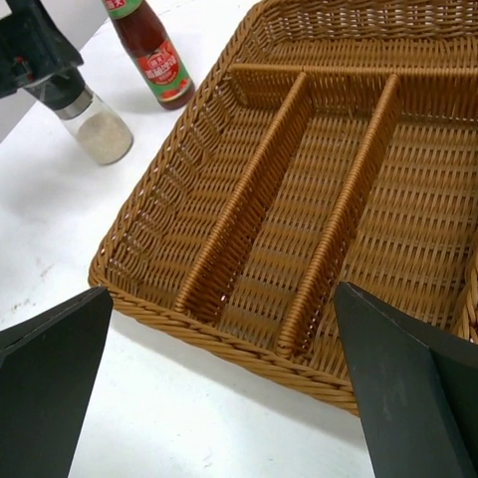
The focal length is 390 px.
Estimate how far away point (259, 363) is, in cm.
24.6
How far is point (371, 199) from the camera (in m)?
0.33
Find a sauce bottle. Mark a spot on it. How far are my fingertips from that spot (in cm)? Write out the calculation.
Where the fingertips would meet: at (221, 293), depth ≈ 14.9 cm
Sauce bottle: at (140, 30), depth ≈ 42.2 cm
Ahead = object depth - fingertip depth = 42.2 - 14.9 = 27.3 cm
Right of the fingertips ≈ -9.7 cm
Down from the fingertips ≈ -25.0 cm
Total distance = √(ahead² + right² + down²) = √(27.3² + (-9.7)² + (-25.0)²) = 38.3 cm
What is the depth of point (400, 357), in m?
0.09
